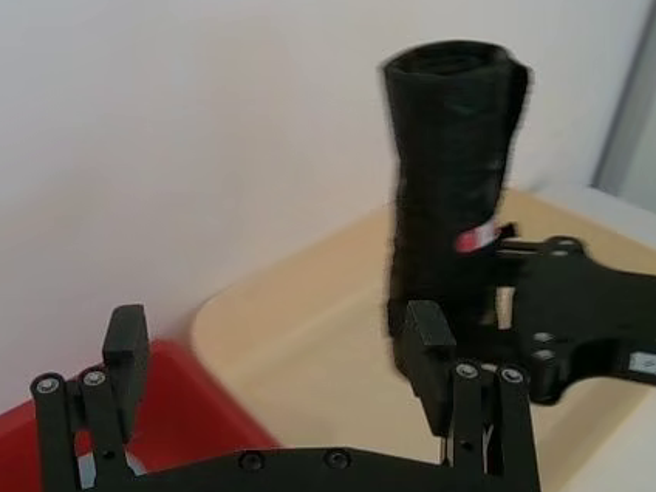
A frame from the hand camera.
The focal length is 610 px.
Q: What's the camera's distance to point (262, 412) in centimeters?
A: Close to 45.4 centimetres.
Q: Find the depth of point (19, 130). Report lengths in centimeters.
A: Around 29.7 centimetres.
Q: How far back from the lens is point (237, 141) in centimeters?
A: It's roughly 40.2 centimetres from the lens.
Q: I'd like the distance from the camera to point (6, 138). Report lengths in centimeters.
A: I'd estimate 29.4 centimetres.
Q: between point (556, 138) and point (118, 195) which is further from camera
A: Point (556, 138), I'd say.
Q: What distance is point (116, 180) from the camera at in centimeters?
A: Estimated at 35.0 centimetres.
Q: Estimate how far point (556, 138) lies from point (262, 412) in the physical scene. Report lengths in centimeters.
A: Around 50.2 centimetres.
